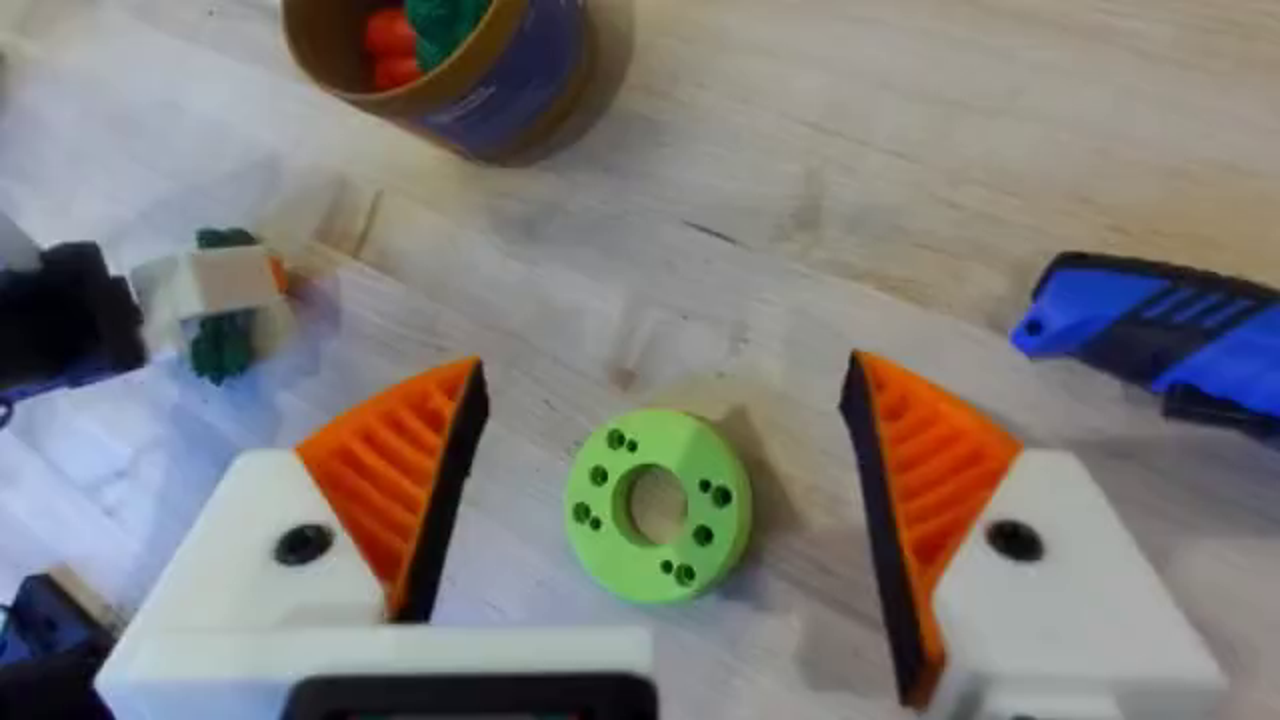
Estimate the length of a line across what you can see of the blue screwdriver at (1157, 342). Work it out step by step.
Physical size ≈ 4.5 cm
Edges: (1145, 388), (1178, 267)
Size in pixels = sqrt((1178 - 1145)^2 + (388 - 267)^2) = 125 px
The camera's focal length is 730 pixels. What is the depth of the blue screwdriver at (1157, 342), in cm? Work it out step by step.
Distance = focal length * physical size / size in pixels = 730 * 4.5 / 125 = 26.3 cm
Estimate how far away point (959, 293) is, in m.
0.32
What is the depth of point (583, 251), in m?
0.40
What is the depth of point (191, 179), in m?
0.53
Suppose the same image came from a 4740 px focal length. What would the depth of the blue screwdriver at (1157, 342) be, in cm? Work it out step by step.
Distance = focal length * physical size / size in pixels = 4740 * 4.5 / 125 = 170.6 cm
